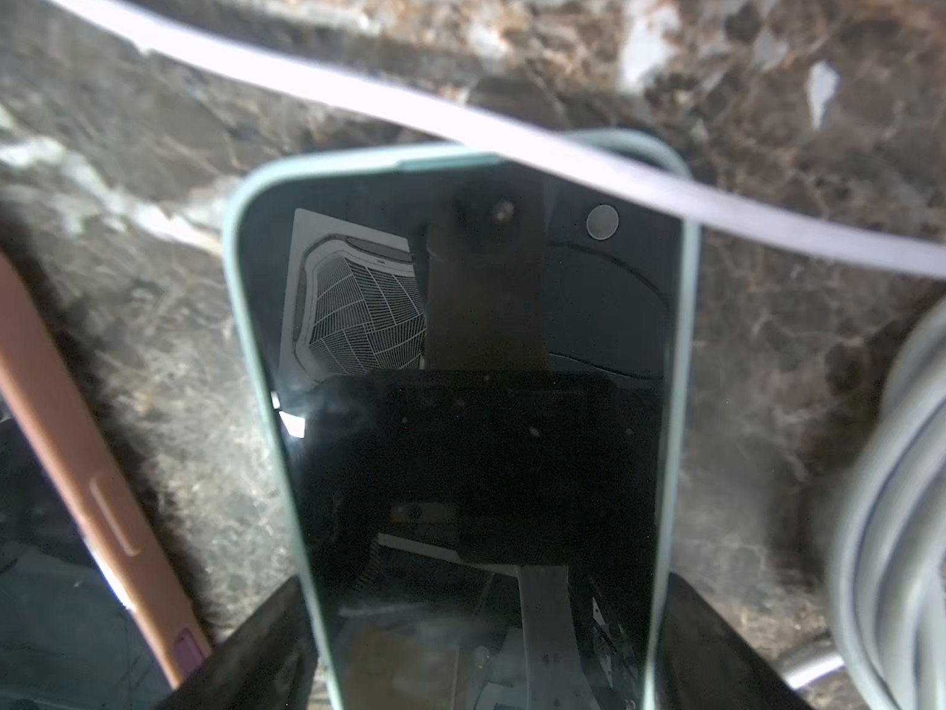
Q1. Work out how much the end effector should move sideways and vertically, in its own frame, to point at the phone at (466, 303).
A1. Left: 3 millimeters; up: 63 millimeters

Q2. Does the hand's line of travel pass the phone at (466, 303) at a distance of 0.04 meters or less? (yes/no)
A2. No

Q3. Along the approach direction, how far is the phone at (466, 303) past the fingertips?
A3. 5 millimeters

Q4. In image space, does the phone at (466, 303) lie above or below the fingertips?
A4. Above

